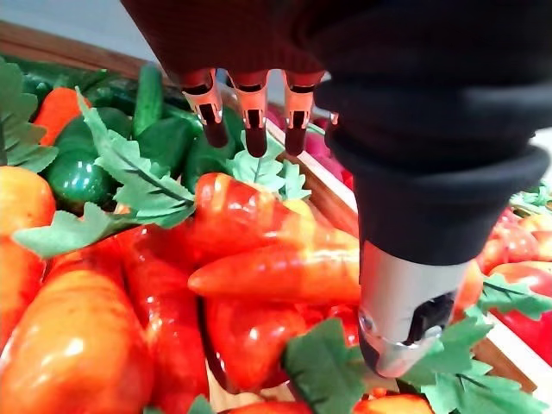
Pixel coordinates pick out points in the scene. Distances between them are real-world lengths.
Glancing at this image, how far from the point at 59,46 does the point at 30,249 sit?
56.4cm

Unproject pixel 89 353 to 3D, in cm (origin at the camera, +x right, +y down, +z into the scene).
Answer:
(-5.6, 4.0, 7.6)

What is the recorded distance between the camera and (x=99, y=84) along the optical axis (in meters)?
0.322

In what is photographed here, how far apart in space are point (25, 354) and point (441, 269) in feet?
0.377

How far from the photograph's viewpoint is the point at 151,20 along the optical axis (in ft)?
0.244

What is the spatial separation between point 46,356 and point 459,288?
115 millimetres

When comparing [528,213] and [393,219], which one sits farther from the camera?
[528,213]

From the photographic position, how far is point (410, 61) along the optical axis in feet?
0.147

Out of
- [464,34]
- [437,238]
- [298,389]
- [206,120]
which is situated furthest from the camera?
[206,120]

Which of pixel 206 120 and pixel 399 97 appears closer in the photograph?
pixel 399 97

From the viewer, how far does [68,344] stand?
76mm

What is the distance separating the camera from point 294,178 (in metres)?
0.252

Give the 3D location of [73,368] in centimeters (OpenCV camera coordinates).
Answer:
(-5.8, 4.3, 7.3)

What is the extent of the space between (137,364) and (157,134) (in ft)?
0.748

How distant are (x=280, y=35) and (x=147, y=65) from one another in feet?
1.497

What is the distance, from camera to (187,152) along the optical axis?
276 millimetres

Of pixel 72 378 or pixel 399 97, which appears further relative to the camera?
pixel 72 378

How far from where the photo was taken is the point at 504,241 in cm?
25.6

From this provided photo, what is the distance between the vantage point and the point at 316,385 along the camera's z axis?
100 mm

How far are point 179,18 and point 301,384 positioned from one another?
126mm

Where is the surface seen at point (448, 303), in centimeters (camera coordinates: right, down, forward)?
(4.5, 2.4, 7.2)

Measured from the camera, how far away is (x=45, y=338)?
0.076m

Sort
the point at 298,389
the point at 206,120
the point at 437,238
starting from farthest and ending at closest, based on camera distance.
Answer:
1. the point at 206,120
2. the point at 298,389
3. the point at 437,238
